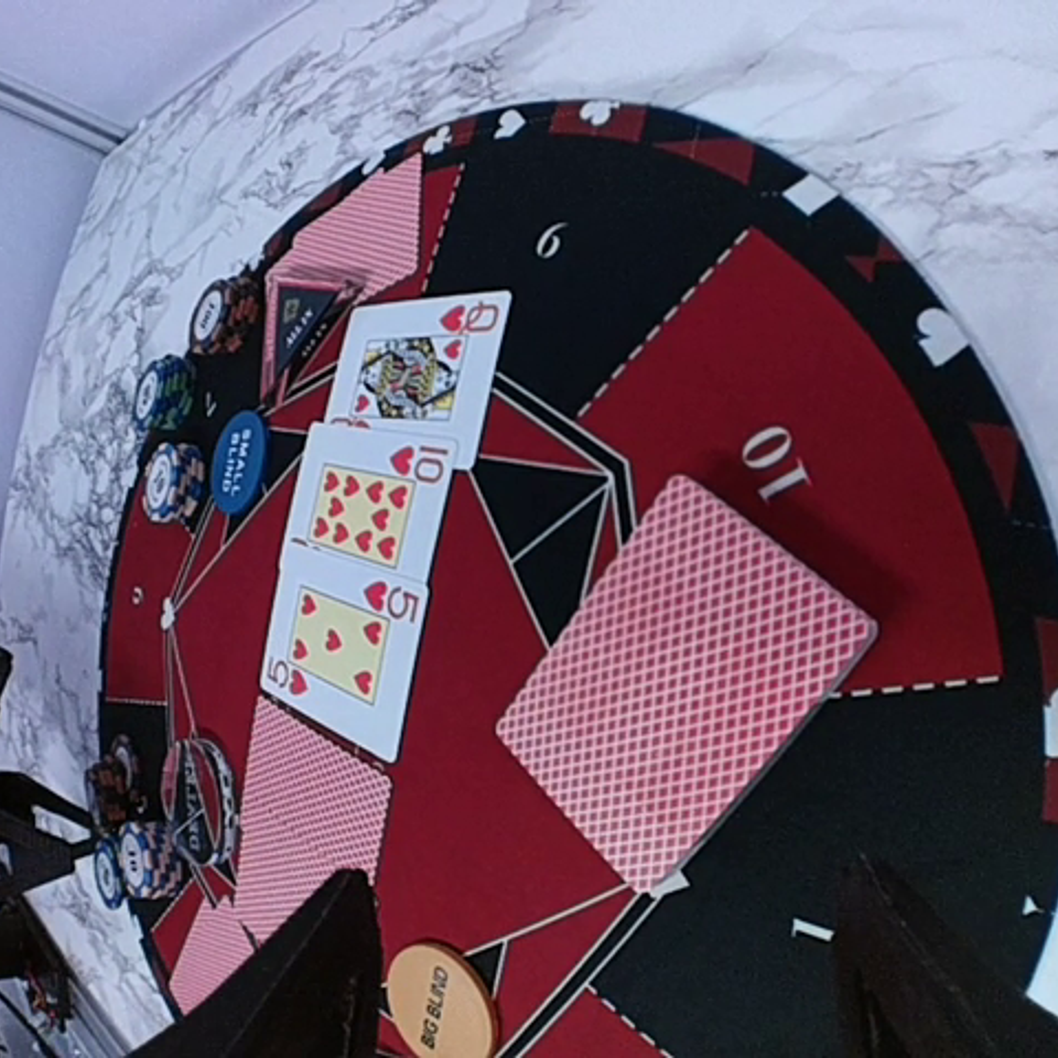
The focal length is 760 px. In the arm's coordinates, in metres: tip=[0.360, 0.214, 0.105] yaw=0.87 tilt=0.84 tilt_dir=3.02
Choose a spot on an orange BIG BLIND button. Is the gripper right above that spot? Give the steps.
Orange BIG BLIND button: at (439, 1003)
Going straight down, the gripper lands at: (806, 808)
Error right in the image ≈ -0.120 m
Error up in the image ≈ -0.078 m
Image right, in the arm's axes = (cos(yaw), sin(yaw)) = (cos(0.87), sin(0.87)) = (0.645, 0.764)
Image up, in the arm's axes = (-sin(yaw), cos(yaw)) = (-0.764, 0.645)
Move = error right × image right + error up × image up = -0.120 × (0.645, 0.764) + (-0.078) × (-0.764, 0.645) = (-0.018, -0.142) m
New position = tip + move = (0.360, 0.214) + (-0.018, -0.142) = (0.342, 0.072) m
Distance to move = √((-0.018)² + (-0.142)²) = 0.143 m
Lined up (within 0.02 m)? 0.143 ≥ 0.02, so no
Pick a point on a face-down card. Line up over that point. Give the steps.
Face-down card: at (688, 671)
Going straight down, the gripper lands at: (806, 808)
Error right in the image ≈ -0.025 m
Error up in the image ≈ 0.034 m
Image right, in the arm's axes = (cos(yaw), sin(yaw)) = (cos(0.87), sin(0.87)) = (0.645, 0.764)
Image up, in the arm's axes = (-sin(yaw), cos(yaw)) = (-0.764, 0.645)
Move = error right × image right + error up × image up = -0.025 × (0.645, 0.764) + 0.034 × (-0.764, 0.645) = (-0.042, 0.003) m
New position = tip + move = (0.360, 0.214) + (-0.042, 0.003) = (0.318, 0.217) m
Distance to move = √((-0.042)² + 0.003²) = 0.042 m
Already lined up (within 0.02 m)? 0.042 ≥ 0.02, so no
